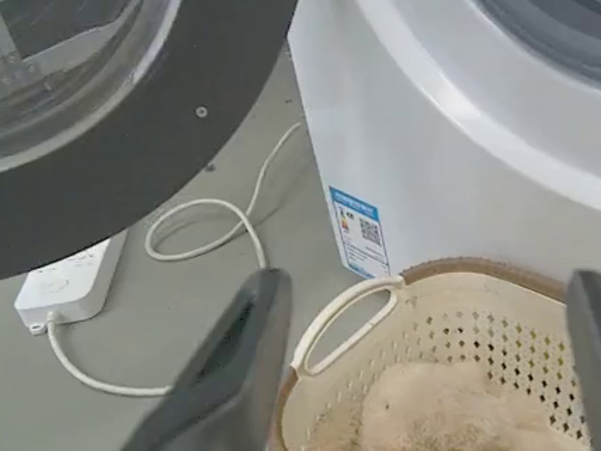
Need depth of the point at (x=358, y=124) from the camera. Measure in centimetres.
Approx. 59.2 centimetres.
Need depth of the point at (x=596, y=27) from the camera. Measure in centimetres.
Approx. 40.2 centimetres.
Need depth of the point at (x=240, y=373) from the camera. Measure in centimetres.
Approx. 9.2 centimetres.
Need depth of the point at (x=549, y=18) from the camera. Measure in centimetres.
Approx. 41.6 centimetres.
